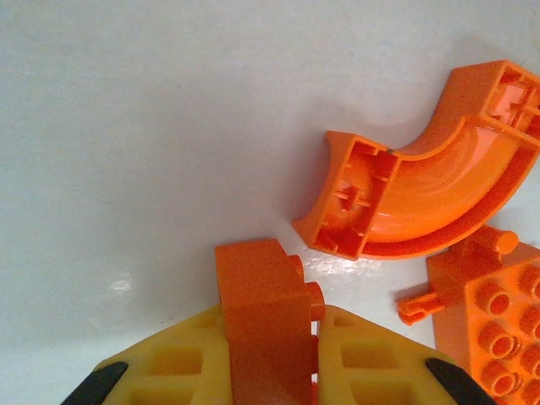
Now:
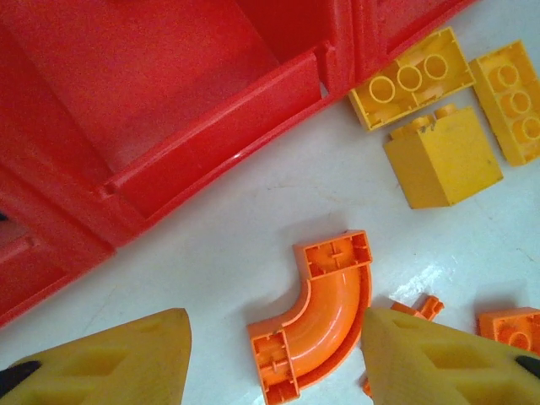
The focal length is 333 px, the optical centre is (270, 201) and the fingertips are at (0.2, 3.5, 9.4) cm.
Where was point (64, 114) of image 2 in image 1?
out of view
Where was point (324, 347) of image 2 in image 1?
[415, 222]
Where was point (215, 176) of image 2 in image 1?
out of view
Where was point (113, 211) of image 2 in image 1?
out of view
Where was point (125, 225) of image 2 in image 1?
out of view
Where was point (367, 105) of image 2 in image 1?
out of view
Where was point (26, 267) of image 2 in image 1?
out of view
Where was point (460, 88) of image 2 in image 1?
out of view
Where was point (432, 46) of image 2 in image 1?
out of view
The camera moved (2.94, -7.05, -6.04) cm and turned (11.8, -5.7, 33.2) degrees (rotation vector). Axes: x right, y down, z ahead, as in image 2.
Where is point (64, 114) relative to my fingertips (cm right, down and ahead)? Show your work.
Match in image 1: out of view, so can't triangulate
Depth by eye ≈ 14.2 cm
Right of the camera = (x - centre x) · depth / focal length = (64 - 270) · 14.2 / 333 = -8.8 cm
Down from the camera = (y - centre y) · depth / focal length = (114 - 201) · 14.2 / 333 = -3.7 cm
Offset = (right, down, depth) - fingertips = (-8.8, -3.7, 14.2) - (0.2, 3.5, 9.4) = (-9.0, -7.2, 4.8) cm
Between the fingers? no
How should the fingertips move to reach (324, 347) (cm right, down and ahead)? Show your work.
Match in image 1: (415, 222)
Lens distortion: small
With the camera's turn undone = (415, 222) rotated by (-11.8, 5.7, -33.2) degrees = (463, 193)
Shift in y = 193 - 347 = -154 px
Pixels from centre = 193 - 201 = -8 px
Depth = (focal length · move down - pixels from centre · move ahead) / shift = (333 · (-7.05) - (-8) · (-6.04)) / (-154) = (-2347.65 - 48.32) / (-154) = -2395.97 / (-154) = 15.6 cm
Right of the camera = (x - centre x) · depth / focal length = (324 - 270) · 15.6 / 333 = 2.5 cm
Down from the camera = (y - centre y) · depth / focal length = (347 - 201) · 15.6 / 333 = 6.8 cm
Offset = (right, down, depth) - fingertips = (2.5, 6.8, 15.6) - (0.2, 3.5, 9.4) = (2.3, 3.3, 6.2) cm
Between the fingers? no
